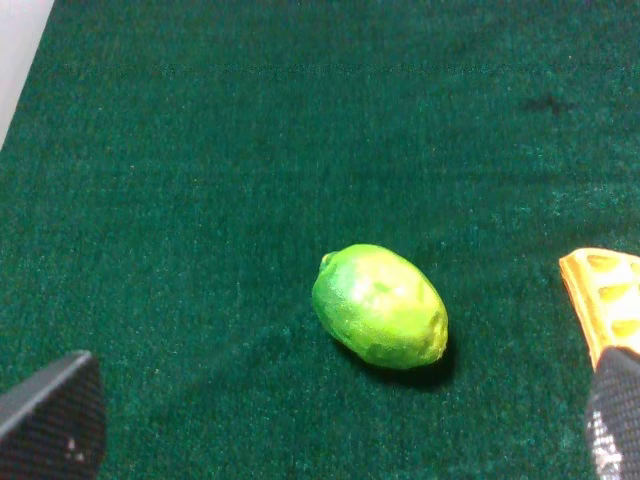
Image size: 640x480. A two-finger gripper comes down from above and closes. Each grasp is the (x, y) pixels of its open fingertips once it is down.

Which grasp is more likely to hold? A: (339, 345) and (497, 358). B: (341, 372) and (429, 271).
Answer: B

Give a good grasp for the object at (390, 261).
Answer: [[305, 294], [455, 311]]

